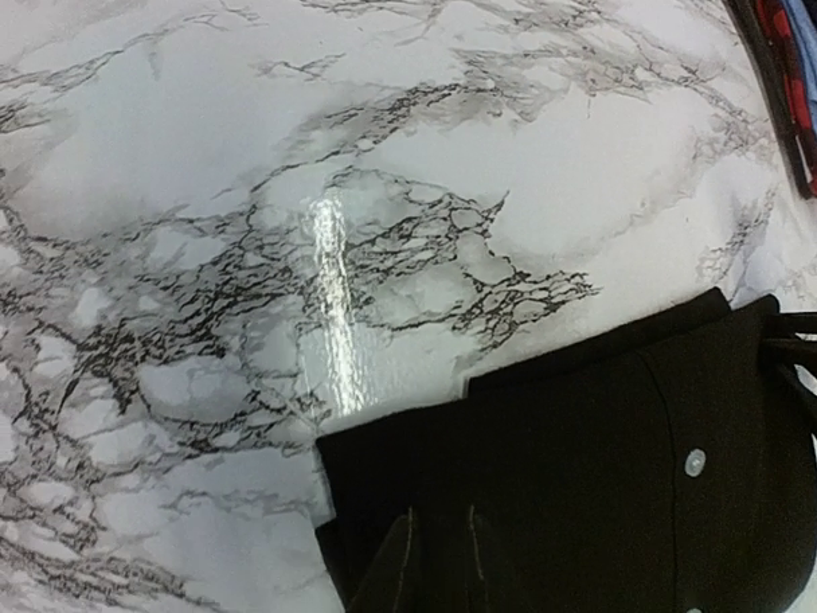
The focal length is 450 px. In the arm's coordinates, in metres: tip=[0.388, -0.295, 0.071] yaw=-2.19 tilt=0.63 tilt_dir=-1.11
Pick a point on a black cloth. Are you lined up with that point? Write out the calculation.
Black cloth: pixel (569, 452)
Going straight down, the gripper lands at: (390, 475)
Gap right in the image ≈ 0.067 m
Gap up in the image ≈ 0.002 m
Image right, in the arm's axes = (cos(yaw), sin(yaw)) = (cos(-2.19), sin(-2.19)) = (-0.580, -0.814)
Image up, in the arm's axes = (-sin(yaw), cos(yaw)) = (0.814, -0.580)
Move = gap right × image right + gap up × image up = 0.067 × (-0.580, -0.814) + 0.002 × (0.814, -0.580) = (-0.037, -0.056) m
New position = tip + move = (0.388, -0.295) + (-0.037, -0.056) = (0.351, -0.351) m
Distance to move = √((-0.037)² + (-0.056)²) = 0.067 m
Lined up (within 0.02 m)? 0.067 ≥ 0.02, so no
